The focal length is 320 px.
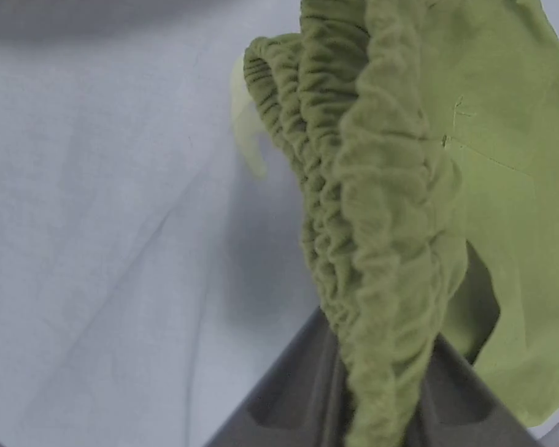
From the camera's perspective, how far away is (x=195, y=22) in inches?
4.73

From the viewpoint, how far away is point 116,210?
12.5 centimetres

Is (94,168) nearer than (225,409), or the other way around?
(94,168)

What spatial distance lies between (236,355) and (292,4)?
0.544ft

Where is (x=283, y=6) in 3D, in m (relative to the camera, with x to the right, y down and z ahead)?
(-0.003, -0.101, 0.128)

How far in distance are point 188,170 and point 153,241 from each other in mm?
31

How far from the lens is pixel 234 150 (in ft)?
0.440

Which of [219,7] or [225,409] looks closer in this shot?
[219,7]

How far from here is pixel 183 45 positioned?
12.1 cm

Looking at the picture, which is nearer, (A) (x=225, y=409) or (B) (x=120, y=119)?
(B) (x=120, y=119)

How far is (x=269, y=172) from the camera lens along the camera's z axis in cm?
14.0

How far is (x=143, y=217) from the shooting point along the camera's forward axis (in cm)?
12.8

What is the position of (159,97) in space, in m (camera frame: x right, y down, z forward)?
(-0.050, -0.048, 0.122)

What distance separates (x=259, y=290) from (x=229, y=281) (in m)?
0.014

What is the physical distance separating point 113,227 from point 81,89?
5.5 centimetres

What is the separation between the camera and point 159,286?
0.440 ft

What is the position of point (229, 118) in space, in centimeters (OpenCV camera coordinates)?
(-2.3, -4.3, 13.2)

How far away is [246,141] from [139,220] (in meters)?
0.054

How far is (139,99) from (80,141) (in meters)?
0.029

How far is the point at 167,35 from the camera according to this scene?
118mm

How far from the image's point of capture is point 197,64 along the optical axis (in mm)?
124
